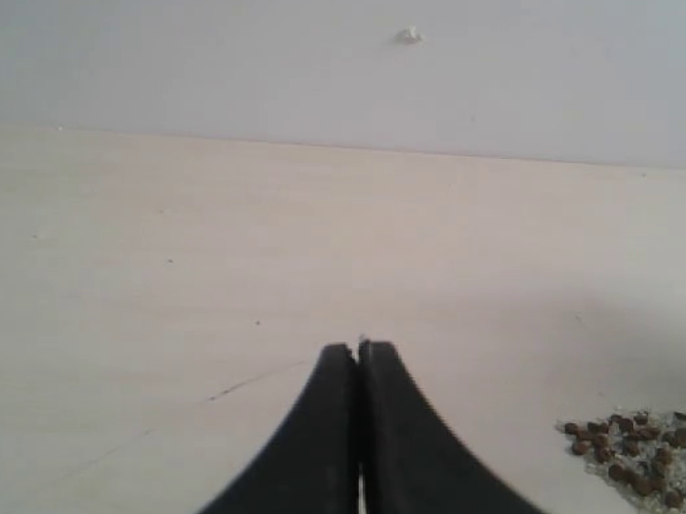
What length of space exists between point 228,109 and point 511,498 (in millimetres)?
627

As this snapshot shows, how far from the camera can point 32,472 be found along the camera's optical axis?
1.077ft

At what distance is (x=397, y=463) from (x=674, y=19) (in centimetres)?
69.8

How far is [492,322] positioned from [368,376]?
37.8 centimetres

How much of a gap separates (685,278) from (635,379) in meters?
0.161

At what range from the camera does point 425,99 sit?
668mm

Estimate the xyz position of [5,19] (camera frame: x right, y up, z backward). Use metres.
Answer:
(-0.306, 0.217, -0.586)

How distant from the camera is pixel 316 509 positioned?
0.069 meters

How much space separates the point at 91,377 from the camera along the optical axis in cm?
38.2

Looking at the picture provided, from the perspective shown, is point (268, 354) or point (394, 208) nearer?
point (268, 354)

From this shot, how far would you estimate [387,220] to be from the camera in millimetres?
572

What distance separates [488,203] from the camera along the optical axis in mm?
619

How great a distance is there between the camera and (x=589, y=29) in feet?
2.089

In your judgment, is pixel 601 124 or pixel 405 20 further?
pixel 601 124

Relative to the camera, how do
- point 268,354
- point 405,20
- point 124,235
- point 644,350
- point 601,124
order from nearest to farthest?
point 268,354
point 644,350
point 124,235
point 405,20
point 601,124

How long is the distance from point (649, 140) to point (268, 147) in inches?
16.73

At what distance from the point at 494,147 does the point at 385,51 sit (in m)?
0.169

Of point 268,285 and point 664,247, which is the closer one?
point 268,285

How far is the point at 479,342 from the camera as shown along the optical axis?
17.51 inches

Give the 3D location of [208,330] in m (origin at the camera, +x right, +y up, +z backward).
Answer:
(-0.088, -0.048, -0.426)

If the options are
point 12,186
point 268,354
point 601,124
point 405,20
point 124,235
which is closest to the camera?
point 268,354

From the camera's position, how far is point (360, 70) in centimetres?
64.4

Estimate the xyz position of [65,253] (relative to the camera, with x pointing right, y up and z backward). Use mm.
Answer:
(-203, 3, -480)
